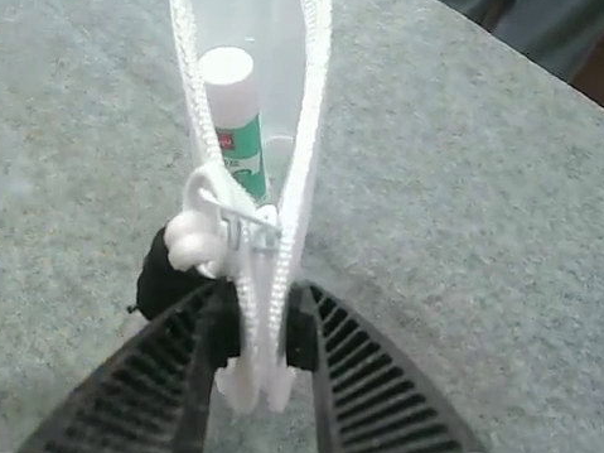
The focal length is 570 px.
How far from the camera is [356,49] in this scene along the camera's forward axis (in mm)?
442

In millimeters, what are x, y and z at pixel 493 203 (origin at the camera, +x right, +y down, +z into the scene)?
(125, -15, 374)

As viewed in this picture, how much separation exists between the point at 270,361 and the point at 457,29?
41.4cm

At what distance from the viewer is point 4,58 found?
15.22 inches

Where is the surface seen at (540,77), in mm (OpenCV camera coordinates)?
(188, -117, 452)

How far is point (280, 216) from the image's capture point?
0.450 ft

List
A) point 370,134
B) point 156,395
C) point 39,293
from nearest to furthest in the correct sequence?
1. point 156,395
2. point 39,293
3. point 370,134

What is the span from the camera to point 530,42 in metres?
0.943

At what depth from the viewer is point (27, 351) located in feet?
0.926

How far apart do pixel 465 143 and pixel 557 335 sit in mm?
143

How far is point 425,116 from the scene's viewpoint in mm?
410

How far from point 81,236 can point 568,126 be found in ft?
1.133

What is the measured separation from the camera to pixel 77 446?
0.271ft

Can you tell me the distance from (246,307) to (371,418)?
0.046 m

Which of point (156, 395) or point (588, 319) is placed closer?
point (156, 395)

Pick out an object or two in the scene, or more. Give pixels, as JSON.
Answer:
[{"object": "pouch", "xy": [266, 28]}, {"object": "glue stick", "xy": [235, 120]}]

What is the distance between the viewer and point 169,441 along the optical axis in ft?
0.281

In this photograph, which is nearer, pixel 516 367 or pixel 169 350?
pixel 169 350
